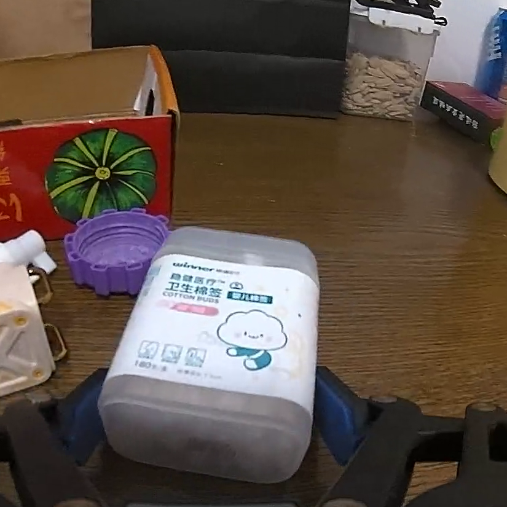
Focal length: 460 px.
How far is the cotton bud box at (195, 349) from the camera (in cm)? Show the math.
Actual size ≈ 5.4 cm
Edge pixels: (120, 338), (316, 368)
Size in pixels = √((316 - 120)² + (368 - 338)²) = 198 px
Distance = focal length × actual size / size in pixels = 460 × 5.4 / 198 = 12.5 cm
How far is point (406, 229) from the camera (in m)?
0.28
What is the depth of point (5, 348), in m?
0.15
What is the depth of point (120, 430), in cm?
11.5
